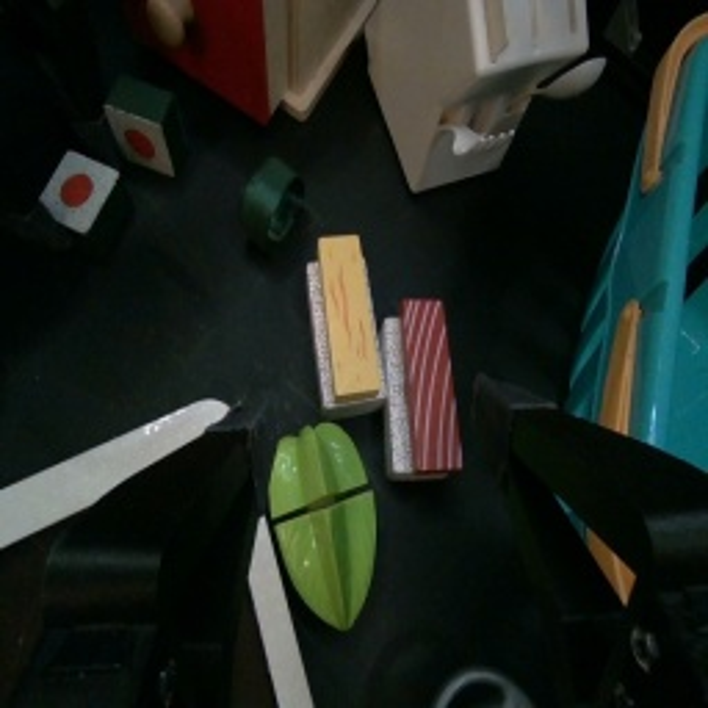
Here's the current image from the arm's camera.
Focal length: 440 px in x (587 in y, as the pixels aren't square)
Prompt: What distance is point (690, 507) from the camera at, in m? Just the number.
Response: 0.074

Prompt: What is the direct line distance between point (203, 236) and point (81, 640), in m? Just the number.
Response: 0.242

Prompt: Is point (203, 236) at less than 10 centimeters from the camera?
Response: No.

